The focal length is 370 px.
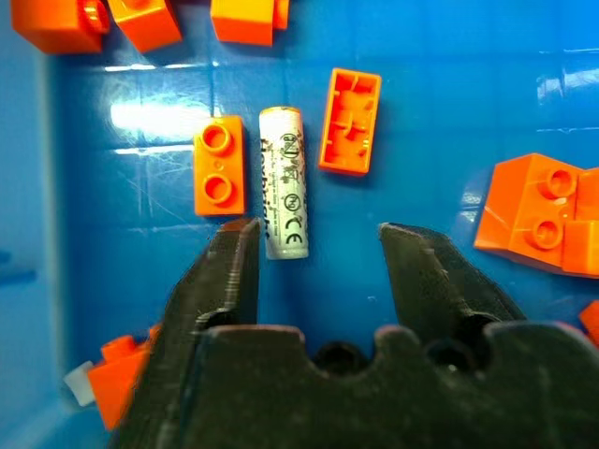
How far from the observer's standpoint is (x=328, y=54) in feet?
0.44

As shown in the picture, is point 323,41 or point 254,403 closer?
point 254,403

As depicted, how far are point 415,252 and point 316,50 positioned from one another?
8.3 cm

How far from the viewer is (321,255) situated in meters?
0.13

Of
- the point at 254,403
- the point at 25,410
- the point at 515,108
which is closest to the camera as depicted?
the point at 254,403

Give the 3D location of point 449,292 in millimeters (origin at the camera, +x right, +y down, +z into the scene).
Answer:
(30, 13, 71)

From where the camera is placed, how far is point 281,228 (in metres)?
0.12

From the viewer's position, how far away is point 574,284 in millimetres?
133

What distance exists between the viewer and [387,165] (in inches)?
5.22

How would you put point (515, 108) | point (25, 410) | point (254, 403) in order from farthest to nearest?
point (515, 108) → point (25, 410) → point (254, 403)

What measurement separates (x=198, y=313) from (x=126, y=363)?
5.7 centimetres

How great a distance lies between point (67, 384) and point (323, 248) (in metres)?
0.09

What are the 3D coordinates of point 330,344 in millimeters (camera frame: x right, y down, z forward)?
(6, 21, 63)

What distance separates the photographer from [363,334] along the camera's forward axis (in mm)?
128

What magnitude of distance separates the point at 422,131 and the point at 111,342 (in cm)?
12.7

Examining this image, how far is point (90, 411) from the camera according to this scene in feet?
0.38

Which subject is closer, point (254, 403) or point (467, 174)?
point (254, 403)

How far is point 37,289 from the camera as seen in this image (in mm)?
118

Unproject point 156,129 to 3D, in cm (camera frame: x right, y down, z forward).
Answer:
(-4.8, -3.3, 12.8)

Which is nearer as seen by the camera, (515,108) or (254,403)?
(254,403)

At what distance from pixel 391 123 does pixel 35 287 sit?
0.13m

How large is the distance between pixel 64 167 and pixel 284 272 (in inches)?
3.23

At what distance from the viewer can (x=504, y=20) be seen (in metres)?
0.14
